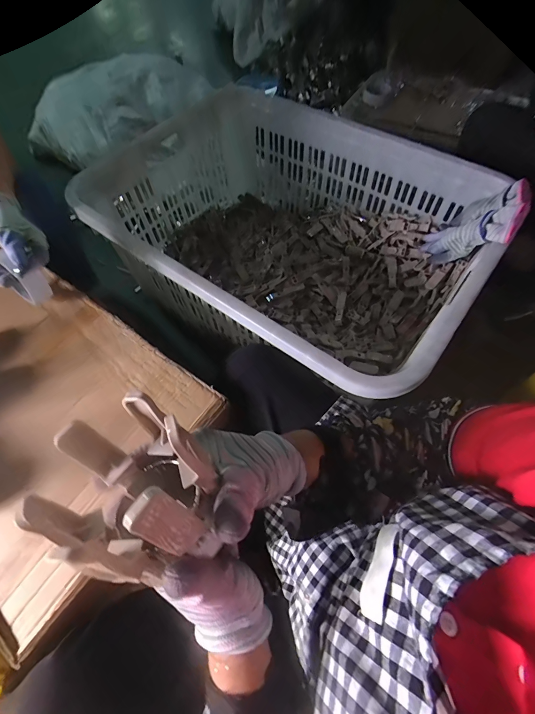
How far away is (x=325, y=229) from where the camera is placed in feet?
2.941

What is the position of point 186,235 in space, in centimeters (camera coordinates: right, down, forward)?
(-24.3, -36.2, 100.9)

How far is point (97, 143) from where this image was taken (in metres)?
1.179

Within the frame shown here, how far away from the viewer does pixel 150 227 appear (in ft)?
3.025

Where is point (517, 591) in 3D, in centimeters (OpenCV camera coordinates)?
(13.1, 12.3, 17.8)

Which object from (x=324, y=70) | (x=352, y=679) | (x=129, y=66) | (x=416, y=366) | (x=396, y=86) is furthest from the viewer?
(x=324, y=70)

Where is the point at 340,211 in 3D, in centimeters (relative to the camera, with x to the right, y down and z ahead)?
(20.5, -40.8, 95.1)

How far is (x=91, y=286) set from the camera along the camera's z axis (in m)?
0.963

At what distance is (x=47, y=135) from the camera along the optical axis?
4.165ft

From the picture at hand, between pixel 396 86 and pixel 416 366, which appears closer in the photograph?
pixel 416 366

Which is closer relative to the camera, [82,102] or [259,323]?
[259,323]

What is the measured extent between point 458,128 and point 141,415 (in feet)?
3.554

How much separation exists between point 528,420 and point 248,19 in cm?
213.3

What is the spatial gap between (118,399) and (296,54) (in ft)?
5.879

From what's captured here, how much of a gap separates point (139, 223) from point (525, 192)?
85.0 centimetres

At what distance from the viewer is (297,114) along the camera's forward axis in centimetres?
83.0

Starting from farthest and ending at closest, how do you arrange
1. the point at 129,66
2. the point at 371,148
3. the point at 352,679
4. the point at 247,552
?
the point at 129,66
the point at 371,148
the point at 247,552
the point at 352,679

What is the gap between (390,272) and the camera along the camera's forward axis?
32.75 inches

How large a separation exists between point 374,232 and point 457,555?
2.723 ft

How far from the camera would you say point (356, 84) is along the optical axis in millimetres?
1310

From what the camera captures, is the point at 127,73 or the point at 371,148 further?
the point at 127,73

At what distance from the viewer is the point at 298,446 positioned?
29.9 centimetres

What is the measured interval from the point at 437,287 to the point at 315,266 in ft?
0.950
